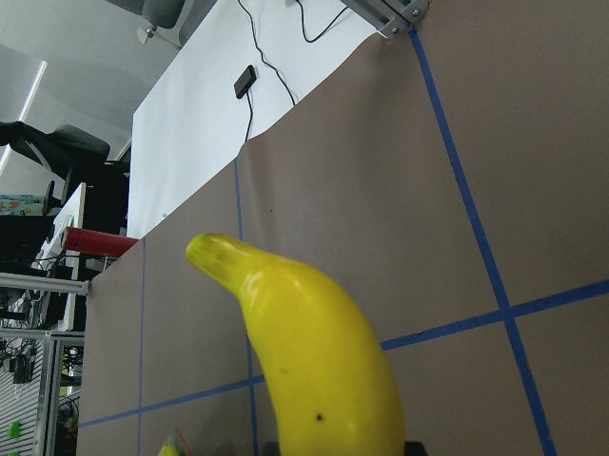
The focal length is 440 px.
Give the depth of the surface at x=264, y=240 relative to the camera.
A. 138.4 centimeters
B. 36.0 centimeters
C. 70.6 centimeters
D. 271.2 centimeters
C
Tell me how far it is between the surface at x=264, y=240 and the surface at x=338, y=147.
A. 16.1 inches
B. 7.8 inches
B
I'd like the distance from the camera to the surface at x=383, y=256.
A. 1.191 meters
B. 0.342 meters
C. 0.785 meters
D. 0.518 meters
D
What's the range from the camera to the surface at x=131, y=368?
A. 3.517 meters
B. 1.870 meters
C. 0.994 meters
C
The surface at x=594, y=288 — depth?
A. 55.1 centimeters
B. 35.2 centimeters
B
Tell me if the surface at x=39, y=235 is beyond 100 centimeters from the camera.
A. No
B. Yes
B
